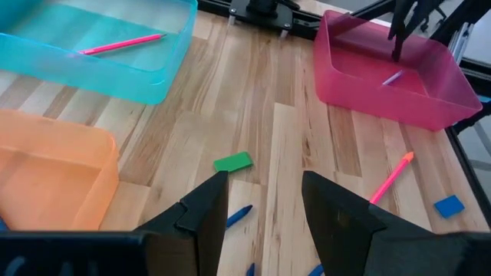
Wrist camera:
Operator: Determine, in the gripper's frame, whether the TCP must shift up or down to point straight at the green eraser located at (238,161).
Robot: down
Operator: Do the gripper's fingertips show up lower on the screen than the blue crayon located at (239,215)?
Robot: no
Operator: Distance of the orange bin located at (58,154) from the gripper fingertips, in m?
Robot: 0.268
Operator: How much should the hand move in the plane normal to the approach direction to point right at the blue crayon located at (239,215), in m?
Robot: 0.019 left; 0.115 down
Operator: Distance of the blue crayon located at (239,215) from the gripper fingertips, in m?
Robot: 0.176
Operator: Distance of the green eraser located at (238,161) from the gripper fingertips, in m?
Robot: 0.203
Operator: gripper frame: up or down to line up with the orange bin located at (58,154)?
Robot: down
